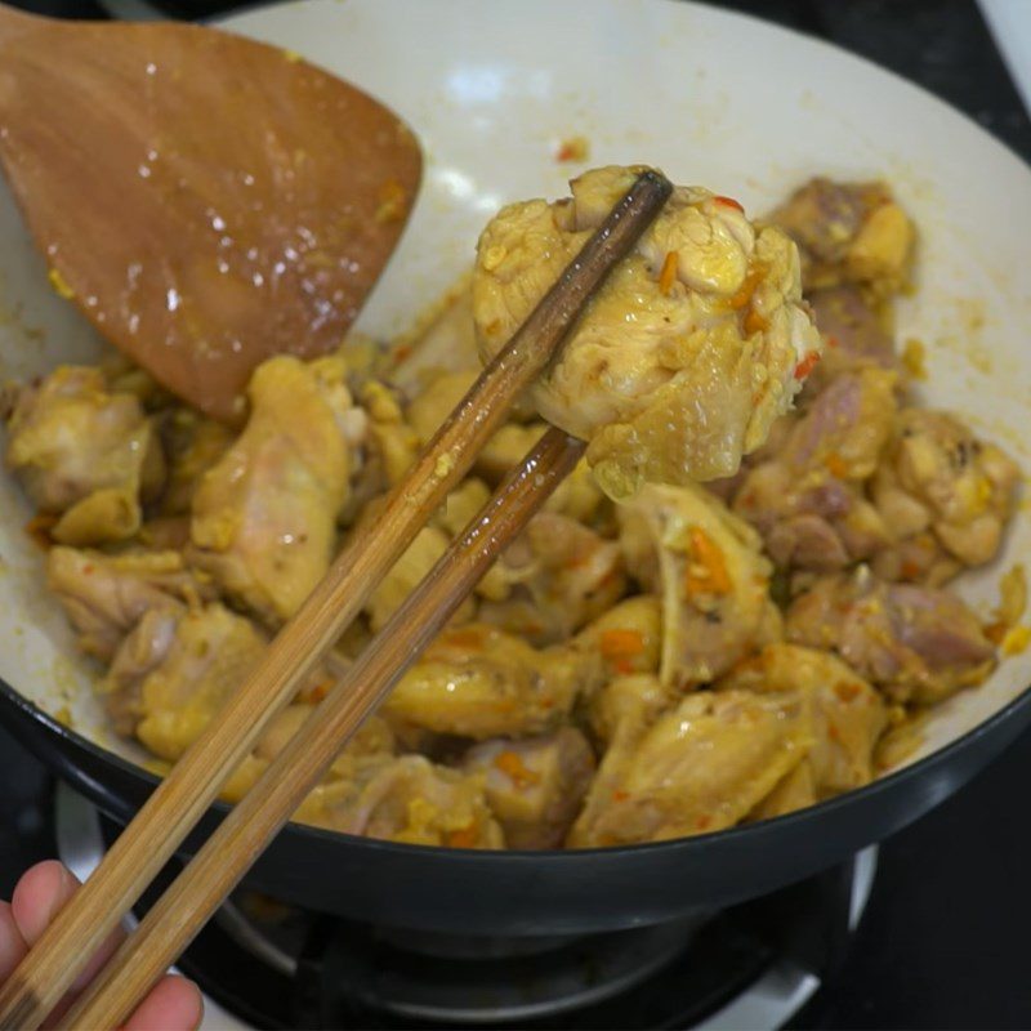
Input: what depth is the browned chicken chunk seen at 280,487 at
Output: In this image, the depth of the browned chicken chunk seen at 280,487 is roughly 552 millimeters.
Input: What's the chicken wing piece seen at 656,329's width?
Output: To grasp the chicken wing piece seen at 656,329, the gripper must open about 60 millimeters.
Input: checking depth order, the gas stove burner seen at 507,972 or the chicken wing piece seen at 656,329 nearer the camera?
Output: In this photo, of the gas stove burner seen at 507,972 and the chicken wing piece seen at 656,329, the one closer to the camera is the chicken wing piece.
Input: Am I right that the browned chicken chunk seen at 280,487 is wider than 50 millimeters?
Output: Nope
